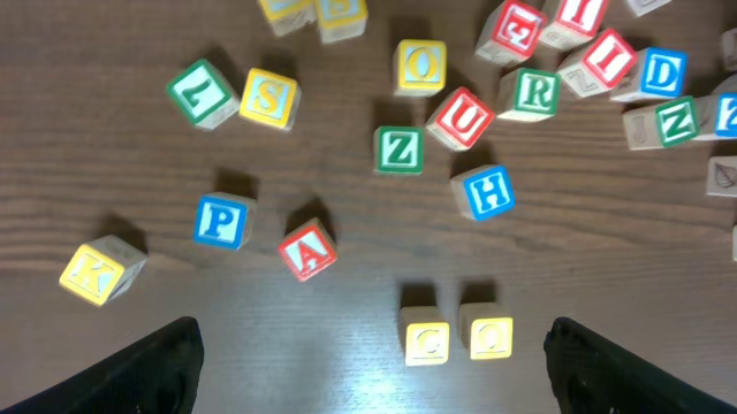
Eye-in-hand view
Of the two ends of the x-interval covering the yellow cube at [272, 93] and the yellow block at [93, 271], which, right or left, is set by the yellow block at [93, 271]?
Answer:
left
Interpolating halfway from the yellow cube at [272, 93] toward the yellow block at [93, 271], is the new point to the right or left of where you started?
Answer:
left
